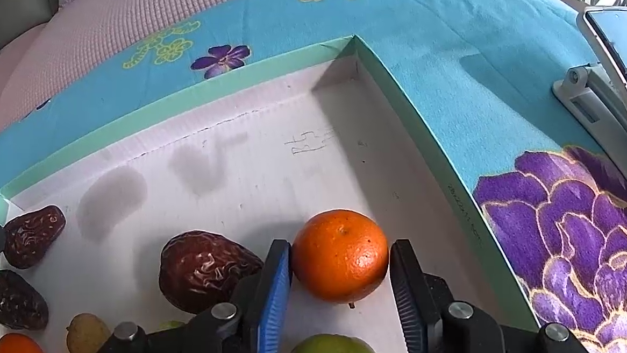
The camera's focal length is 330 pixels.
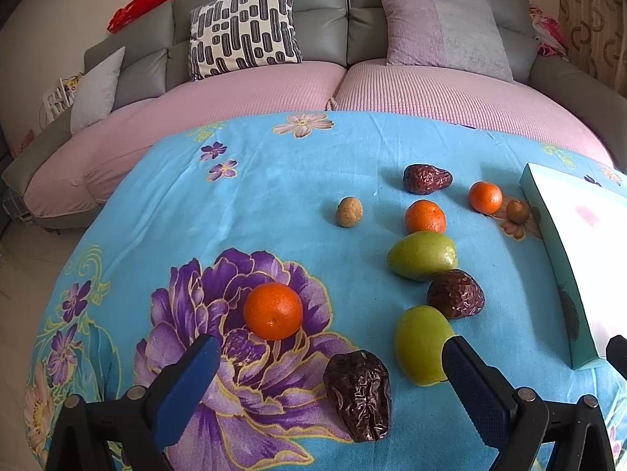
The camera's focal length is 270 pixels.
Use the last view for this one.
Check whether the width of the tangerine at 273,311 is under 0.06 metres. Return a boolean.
true

